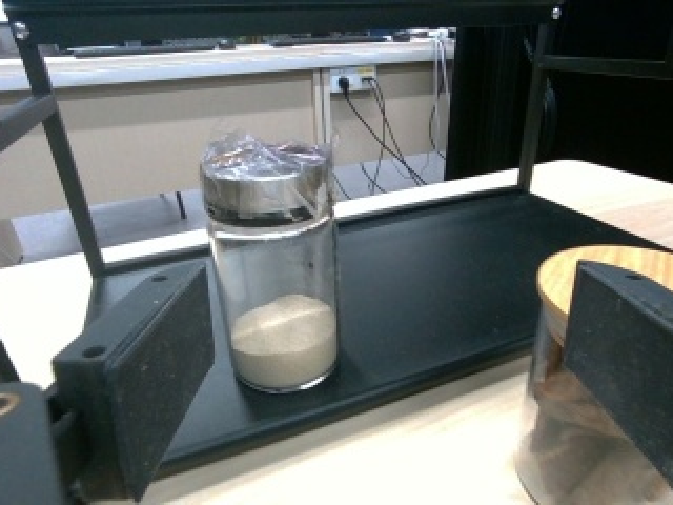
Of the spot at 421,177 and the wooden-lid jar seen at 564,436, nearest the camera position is the wooden-lid jar seen at 564,436.
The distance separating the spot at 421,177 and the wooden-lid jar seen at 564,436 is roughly 209.2 cm.
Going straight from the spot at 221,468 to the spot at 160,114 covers 143.0 cm.
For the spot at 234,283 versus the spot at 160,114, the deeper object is the spot at 160,114.
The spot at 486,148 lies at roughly 143.8 cm from the camera.
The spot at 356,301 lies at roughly 28.9 cm from the camera.
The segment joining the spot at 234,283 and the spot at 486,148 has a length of 139.1 cm.
